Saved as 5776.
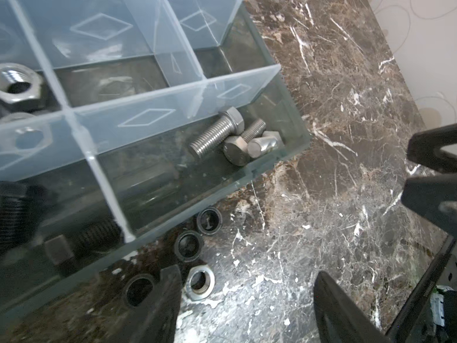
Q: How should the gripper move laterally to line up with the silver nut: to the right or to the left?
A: Left.
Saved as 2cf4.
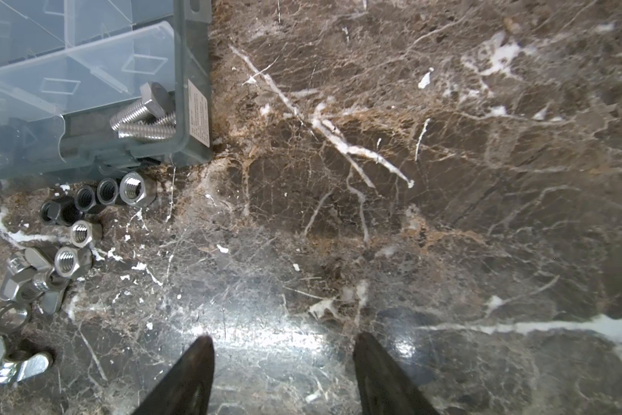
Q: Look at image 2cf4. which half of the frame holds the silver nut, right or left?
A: Left.
